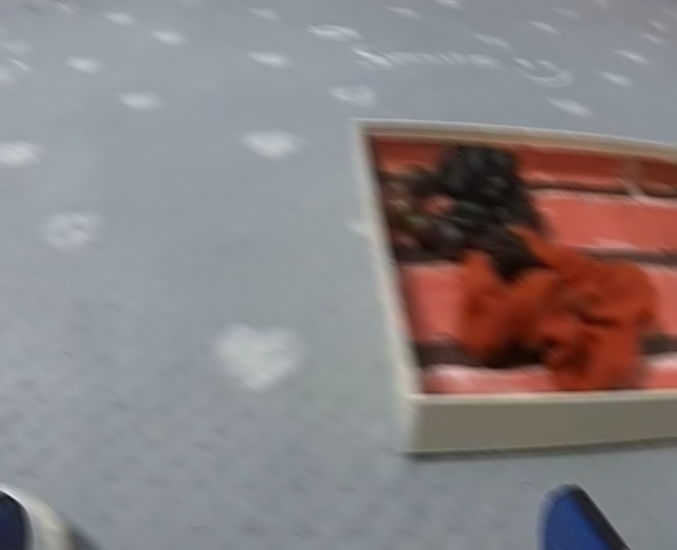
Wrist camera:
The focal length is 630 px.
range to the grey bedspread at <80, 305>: 0.301 m.
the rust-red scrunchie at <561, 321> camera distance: 0.259 m.
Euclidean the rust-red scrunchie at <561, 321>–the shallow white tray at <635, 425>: 0.055 m.
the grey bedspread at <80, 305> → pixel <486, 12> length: 0.778 m.
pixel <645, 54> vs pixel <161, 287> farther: Pixel <645, 54>.
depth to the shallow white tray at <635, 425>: 0.236 m.
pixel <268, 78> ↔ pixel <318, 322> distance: 0.344 m.
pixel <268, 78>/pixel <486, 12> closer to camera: Pixel <268, 78>.
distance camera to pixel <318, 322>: 0.303 m.
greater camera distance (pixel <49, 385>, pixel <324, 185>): Pixel <324, 185>.
